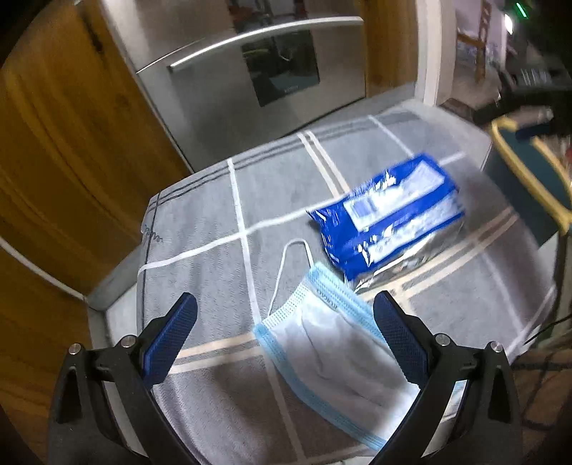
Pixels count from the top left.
Which one is deeper in the image, the spot at pixel (166,94) or the spot at pixel (360,92)? spot at pixel (360,92)
Depth to the spot at pixel (104,247), please. I need it in cm. A rough figure will do. Leave out the unit. 39
Which one's further back, the spot at pixel (249,151) or the spot at pixel (292,193)? spot at pixel (249,151)
In this picture, how far from the camera is the spot at pixel (259,352), in cm? A rough figure will do. Leave out the unit. 17
how far between the spot at pixel (166,94) and the spot at pixel (259,352)
I need it in cm. A rough figure will do. Leave out the unit. 42
